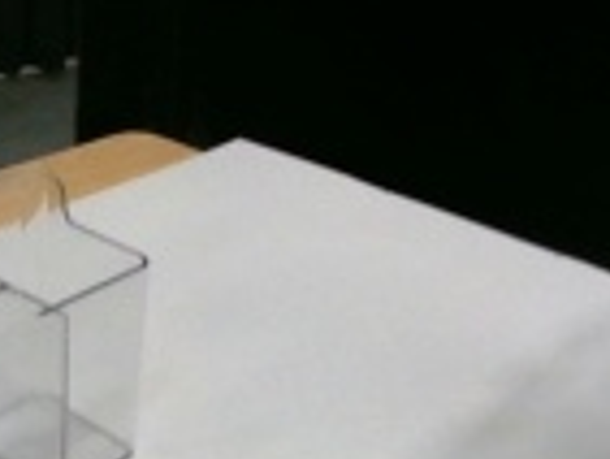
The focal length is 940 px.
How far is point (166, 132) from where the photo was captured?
5.420 ft

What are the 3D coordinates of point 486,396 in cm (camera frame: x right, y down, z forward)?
(8.7, 8.0, 44.6)

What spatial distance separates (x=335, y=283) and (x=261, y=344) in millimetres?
83

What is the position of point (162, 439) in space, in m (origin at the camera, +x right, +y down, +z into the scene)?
(-0.059, 0.087, 0.381)

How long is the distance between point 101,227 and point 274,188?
0.447 ft

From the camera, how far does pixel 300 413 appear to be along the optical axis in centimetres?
41.1

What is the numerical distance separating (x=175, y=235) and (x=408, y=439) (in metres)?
0.21

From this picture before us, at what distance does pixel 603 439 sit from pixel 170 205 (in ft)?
0.98

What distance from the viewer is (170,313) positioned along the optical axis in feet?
1.55

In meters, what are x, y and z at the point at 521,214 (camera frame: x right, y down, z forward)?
(0.303, -0.018, 1.332)

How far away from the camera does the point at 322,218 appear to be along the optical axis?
609 millimetres

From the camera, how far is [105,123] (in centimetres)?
159.9

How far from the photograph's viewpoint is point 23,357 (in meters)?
0.29

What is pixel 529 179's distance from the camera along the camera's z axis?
1309 mm

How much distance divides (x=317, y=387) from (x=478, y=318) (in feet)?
0.41

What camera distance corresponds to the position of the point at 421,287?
0.54m

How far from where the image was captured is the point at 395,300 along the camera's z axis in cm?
52.1
